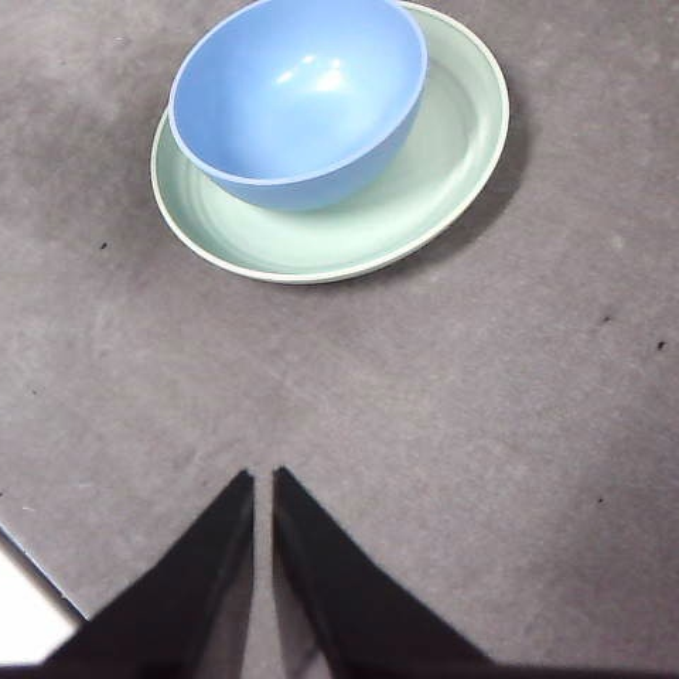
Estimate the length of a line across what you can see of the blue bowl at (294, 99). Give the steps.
Physical size ~ 13.3 cm
Edge pixels: (170, 105), (416, 105)
Size in pixels = 416 - 170 = 246 px
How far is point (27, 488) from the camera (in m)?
0.336
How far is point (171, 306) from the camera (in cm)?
36.4
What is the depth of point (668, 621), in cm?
24.3
